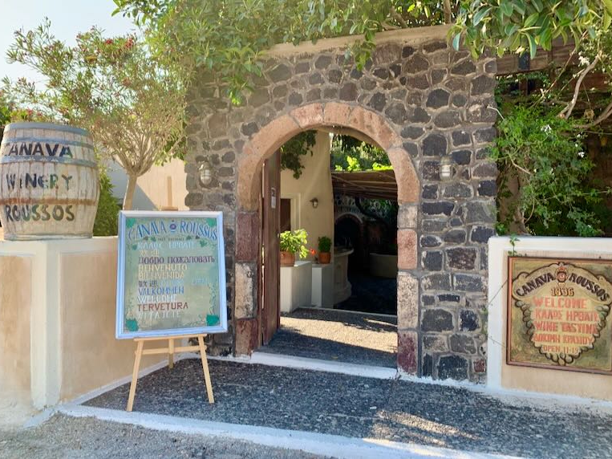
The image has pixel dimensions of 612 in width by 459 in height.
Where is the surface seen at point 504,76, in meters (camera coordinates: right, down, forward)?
(2.15, -1.65, 5.29)

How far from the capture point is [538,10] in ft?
9.44

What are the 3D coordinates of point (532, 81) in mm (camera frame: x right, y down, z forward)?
(2625, -1717, 5675)

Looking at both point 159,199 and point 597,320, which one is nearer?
point 597,320

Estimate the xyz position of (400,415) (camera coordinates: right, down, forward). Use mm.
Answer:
(688, 1349, 3566)

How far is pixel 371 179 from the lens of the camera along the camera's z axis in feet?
32.7

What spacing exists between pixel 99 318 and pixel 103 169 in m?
2.23

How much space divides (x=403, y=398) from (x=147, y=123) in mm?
3369

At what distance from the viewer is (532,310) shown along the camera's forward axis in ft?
13.0

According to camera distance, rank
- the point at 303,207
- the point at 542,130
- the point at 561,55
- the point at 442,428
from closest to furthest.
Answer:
1. the point at 442,428
2. the point at 542,130
3. the point at 561,55
4. the point at 303,207

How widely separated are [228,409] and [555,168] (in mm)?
3342

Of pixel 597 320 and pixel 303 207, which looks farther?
pixel 303 207

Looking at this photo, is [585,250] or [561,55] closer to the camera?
[585,250]

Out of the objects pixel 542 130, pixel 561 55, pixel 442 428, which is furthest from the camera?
pixel 561 55

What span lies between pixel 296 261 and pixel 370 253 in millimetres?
8264

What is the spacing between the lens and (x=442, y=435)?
324cm

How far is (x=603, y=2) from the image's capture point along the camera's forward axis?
8.92 ft

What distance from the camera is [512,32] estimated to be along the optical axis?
2963 millimetres

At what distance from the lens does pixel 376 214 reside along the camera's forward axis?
53.9ft

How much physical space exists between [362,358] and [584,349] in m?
1.99

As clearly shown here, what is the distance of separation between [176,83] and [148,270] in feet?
6.23

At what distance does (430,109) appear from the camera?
167 inches

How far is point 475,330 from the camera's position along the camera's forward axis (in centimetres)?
413
